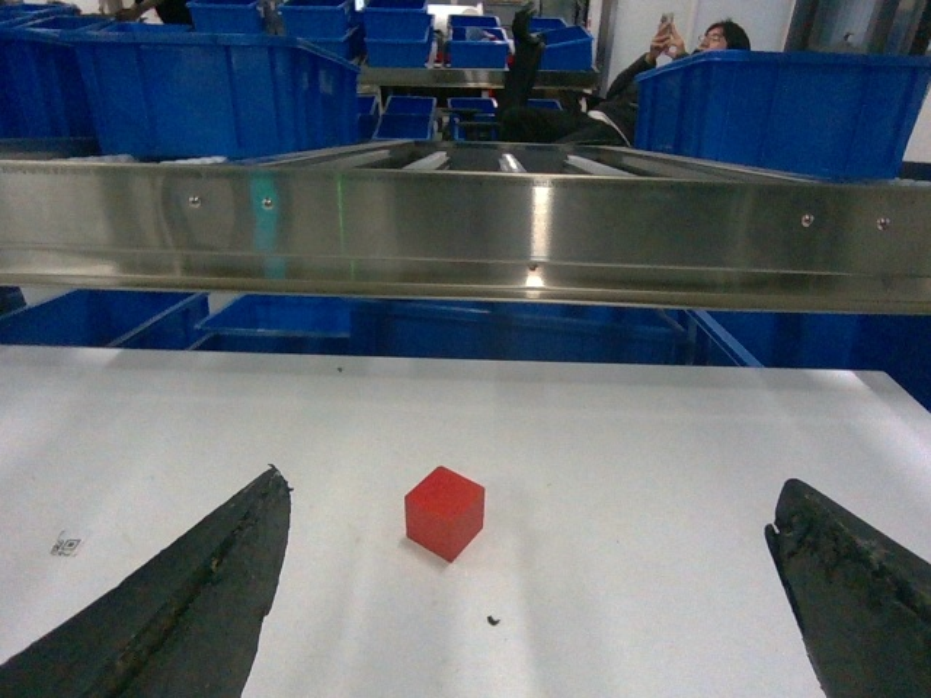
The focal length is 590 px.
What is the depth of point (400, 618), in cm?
31.2
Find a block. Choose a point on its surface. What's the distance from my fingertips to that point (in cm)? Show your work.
Where the fingertips would meet: at (531, 494), depth: about 10.1 cm
Block: at (444, 512), depth: about 33.4 cm
Forward = object depth - fingertip depth = 33.4 - 10.1 = 23.3 cm
Right of the fingertips: about -2.9 cm
Down from the fingertips: about 6.3 cm
Straight-line distance = sqrt(forward^2 + right^2 + down^2) = sqrt(23.3^2 + (-2.9)^2 + 6.3^2) = 24.3 cm
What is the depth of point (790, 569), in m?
0.093
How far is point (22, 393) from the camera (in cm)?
48.7
